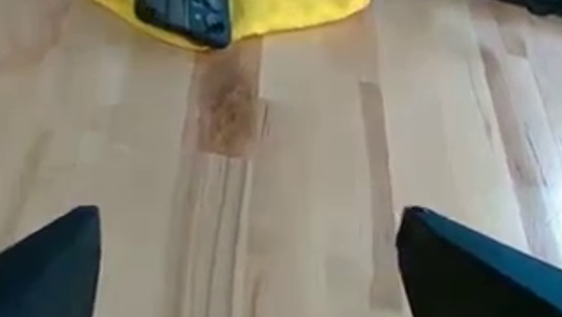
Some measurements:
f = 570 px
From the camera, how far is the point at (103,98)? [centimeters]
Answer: 35.1 centimeters
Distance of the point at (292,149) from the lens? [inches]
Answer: 14.8 inches
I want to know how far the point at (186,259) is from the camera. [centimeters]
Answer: 31.0 centimeters
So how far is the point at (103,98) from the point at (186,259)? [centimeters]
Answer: 11.7 centimeters
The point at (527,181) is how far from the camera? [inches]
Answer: 16.7 inches
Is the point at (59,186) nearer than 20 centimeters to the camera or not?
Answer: no
